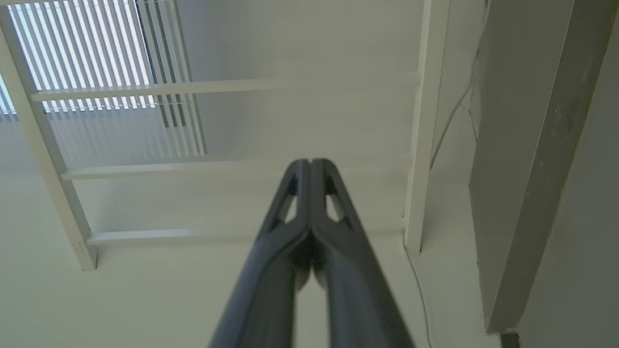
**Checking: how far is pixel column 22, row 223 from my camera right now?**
~111 centimetres

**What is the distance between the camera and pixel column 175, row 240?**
~106 centimetres

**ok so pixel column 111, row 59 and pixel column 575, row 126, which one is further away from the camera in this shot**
pixel column 111, row 59

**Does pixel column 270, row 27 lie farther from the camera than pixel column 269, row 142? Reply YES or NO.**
NO

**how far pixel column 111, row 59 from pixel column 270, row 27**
~37 centimetres

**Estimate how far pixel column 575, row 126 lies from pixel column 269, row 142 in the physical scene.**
~70 centimetres

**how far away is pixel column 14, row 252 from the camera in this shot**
~108 centimetres

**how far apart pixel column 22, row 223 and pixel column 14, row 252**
~8 centimetres

